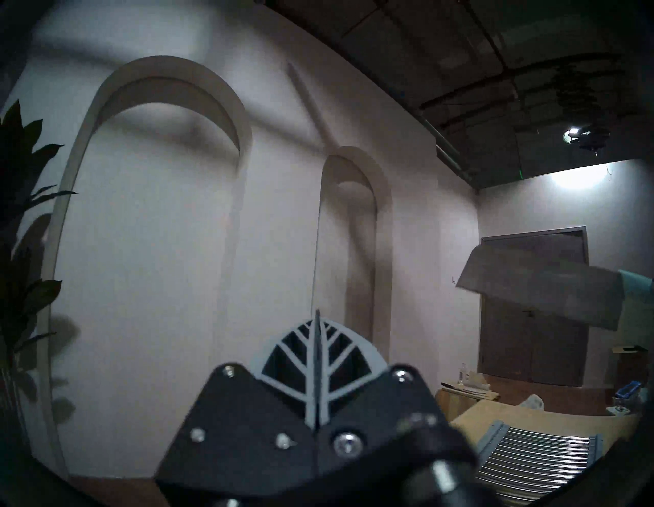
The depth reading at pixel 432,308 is 2.4 m.
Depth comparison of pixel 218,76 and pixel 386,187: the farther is pixel 386,187.
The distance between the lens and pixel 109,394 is 1.0 m.
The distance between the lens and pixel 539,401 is 1.3 m.
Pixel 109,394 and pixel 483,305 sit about 4.4 m from each other.
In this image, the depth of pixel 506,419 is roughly 0.6 m.
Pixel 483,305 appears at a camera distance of 3.6 m.
